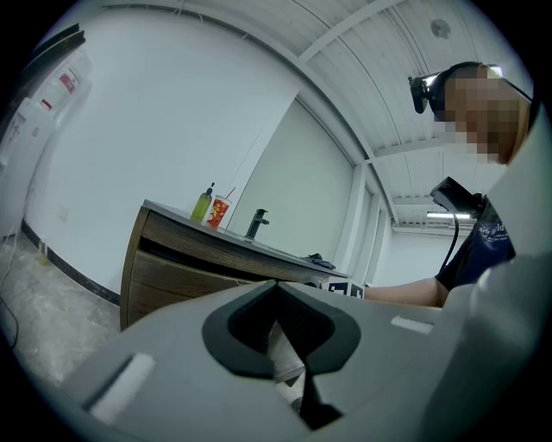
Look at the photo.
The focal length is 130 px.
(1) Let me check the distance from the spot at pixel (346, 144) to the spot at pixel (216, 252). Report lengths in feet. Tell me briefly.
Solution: About 7.9 ft apart.
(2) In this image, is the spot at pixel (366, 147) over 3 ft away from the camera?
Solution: yes
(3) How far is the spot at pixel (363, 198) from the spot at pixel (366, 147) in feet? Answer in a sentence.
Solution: That's roughly 3.5 ft.
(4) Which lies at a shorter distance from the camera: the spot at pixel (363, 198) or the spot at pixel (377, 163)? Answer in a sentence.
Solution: That's the spot at pixel (377, 163).
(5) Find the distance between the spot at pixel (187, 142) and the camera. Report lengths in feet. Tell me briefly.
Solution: Approximately 2.2 ft.
